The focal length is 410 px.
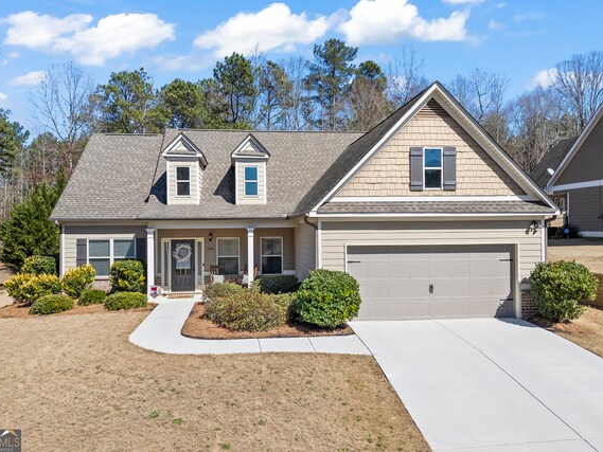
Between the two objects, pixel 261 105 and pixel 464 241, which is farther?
pixel 261 105

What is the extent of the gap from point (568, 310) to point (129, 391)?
34.9ft

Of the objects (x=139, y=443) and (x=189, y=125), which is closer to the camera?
(x=139, y=443)

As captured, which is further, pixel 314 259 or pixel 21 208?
pixel 21 208

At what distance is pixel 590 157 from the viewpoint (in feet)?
74.8

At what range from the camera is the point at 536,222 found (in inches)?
470

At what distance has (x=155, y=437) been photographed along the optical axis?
5.63 meters

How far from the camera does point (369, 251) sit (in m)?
11.8

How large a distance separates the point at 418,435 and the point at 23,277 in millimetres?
13719

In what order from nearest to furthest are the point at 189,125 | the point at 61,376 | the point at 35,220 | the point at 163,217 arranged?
1. the point at 61,376
2. the point at 163,217
3. the point at 35,220
4. the point at 189,125

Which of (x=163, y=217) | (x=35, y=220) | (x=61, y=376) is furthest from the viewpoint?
(x=35, y=220)

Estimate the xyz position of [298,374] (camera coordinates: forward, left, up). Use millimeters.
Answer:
(7727, 64, -2811)

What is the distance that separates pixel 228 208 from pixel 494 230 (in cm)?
946

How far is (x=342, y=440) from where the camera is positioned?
5.68 metres

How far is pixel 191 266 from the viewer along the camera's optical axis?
1639cm

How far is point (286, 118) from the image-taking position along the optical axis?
39039 mm

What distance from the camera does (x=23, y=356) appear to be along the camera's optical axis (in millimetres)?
8810

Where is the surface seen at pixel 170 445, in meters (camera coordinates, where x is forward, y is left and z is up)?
(5.46, 1.78, -2.96)

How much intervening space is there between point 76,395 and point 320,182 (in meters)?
11.0

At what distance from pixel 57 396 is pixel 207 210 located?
31.1 ft

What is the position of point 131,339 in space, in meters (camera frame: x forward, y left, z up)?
(9.82, 4.12, -2.75)

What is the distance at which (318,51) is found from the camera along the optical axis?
39.2m

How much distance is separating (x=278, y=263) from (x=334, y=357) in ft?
27.7
